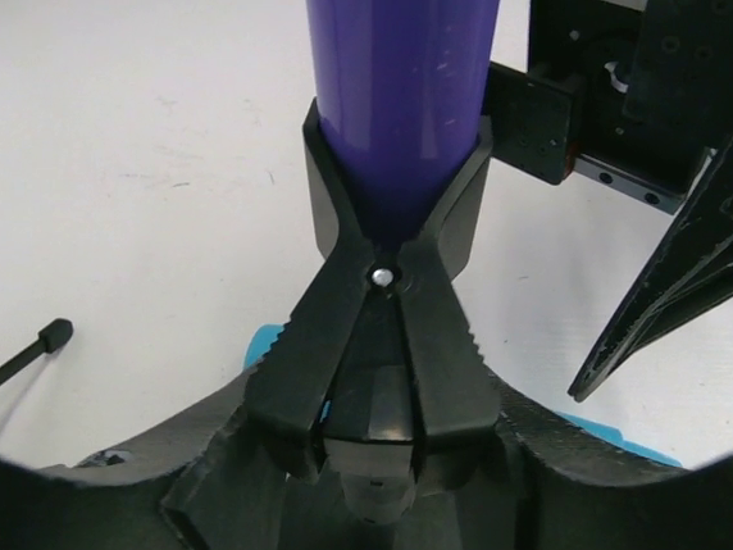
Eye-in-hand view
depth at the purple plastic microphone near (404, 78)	10.2 cm
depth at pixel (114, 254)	38.0 cm
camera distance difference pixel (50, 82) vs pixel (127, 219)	9.2 cm
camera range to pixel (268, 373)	9.1 cm
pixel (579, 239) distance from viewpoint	38.9 cm
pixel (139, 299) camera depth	36.0 cm
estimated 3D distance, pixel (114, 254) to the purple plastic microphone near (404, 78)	33.2 cm
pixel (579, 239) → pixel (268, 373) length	34.4 cm
